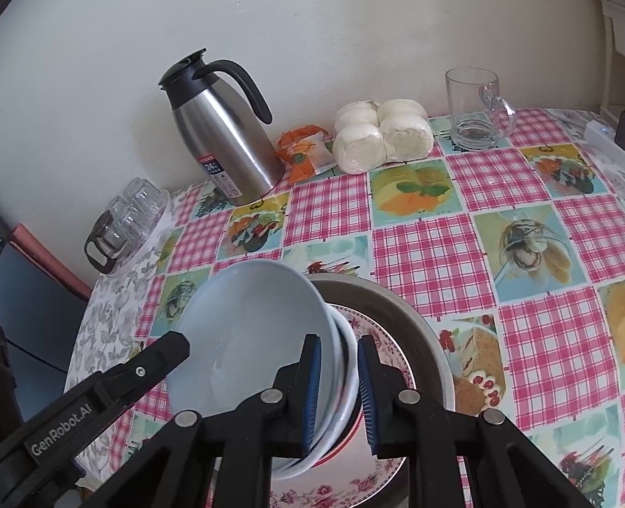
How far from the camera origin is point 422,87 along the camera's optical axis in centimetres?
43.1

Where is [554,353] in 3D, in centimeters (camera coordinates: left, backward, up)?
(-21.8, -17.0, -8.8)

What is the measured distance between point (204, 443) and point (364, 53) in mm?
542

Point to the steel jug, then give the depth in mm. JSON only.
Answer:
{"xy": [229, 130], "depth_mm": 389}

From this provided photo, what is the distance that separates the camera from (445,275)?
0.27m

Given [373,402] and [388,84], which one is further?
[388,84]

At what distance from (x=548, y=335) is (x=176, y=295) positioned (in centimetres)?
50.0

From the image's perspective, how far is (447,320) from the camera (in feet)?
0.78

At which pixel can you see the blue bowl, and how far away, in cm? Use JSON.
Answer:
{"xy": [256, 336], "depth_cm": 15.4}

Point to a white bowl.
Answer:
(350,386)

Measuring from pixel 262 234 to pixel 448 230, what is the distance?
259 millimetres

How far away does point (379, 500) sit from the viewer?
127mm

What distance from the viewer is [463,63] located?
0.37 metres

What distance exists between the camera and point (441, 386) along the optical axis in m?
0.16

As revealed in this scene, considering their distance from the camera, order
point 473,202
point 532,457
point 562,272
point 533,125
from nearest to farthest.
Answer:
point 532,457, point 562,272, point 473,202, point 533,125

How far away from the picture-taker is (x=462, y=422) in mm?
63

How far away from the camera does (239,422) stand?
6.4cm

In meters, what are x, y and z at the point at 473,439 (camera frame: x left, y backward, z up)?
(-0.044, -0.056, -0.052)

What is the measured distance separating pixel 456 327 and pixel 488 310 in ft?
0.12

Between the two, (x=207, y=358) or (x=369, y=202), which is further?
(x=369, y=202)
